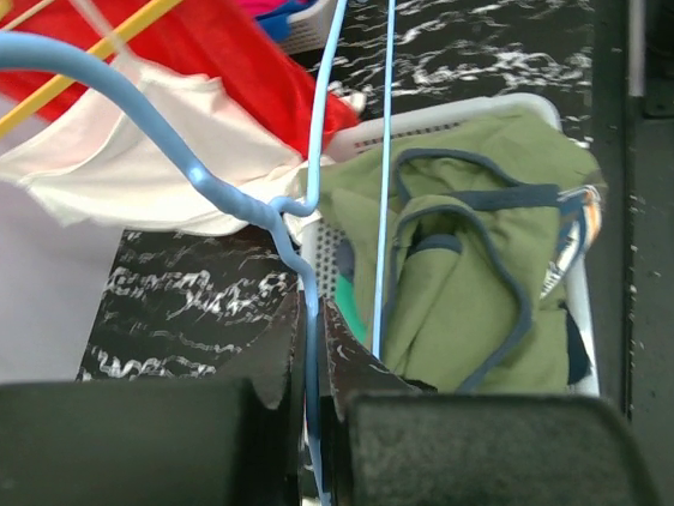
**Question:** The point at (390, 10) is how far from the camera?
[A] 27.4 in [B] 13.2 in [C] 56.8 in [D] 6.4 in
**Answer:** [A]

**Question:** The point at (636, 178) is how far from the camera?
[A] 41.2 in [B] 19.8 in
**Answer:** [B]

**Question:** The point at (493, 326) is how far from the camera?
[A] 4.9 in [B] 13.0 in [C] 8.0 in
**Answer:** [B]

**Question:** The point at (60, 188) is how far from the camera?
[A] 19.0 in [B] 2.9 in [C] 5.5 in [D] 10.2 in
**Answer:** [A]

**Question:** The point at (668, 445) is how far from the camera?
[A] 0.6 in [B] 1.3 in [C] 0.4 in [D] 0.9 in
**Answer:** [B]

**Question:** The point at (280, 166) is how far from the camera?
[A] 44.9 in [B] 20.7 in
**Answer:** [B]

